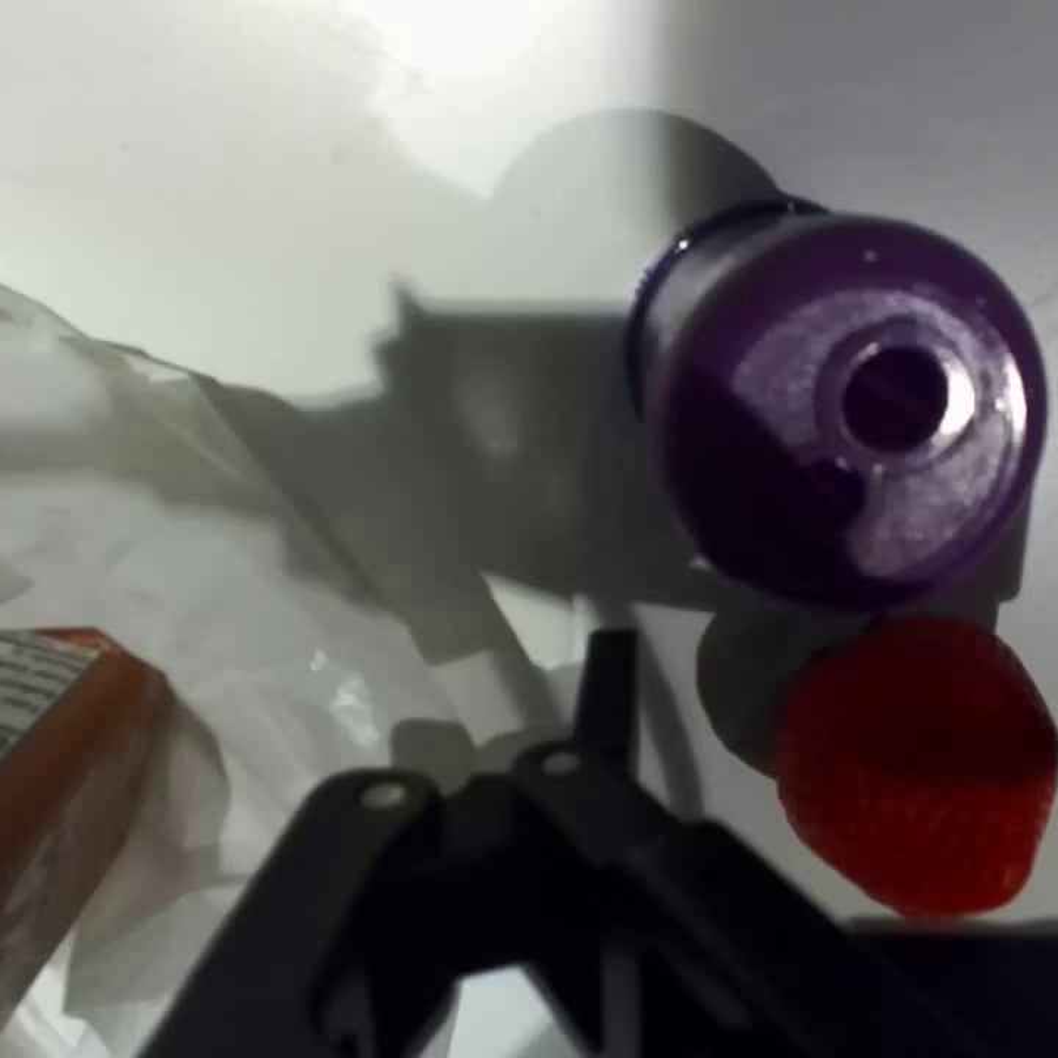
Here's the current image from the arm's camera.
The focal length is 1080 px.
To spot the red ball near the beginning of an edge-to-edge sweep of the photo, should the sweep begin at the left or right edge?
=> right
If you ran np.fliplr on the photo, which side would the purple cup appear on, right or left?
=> left
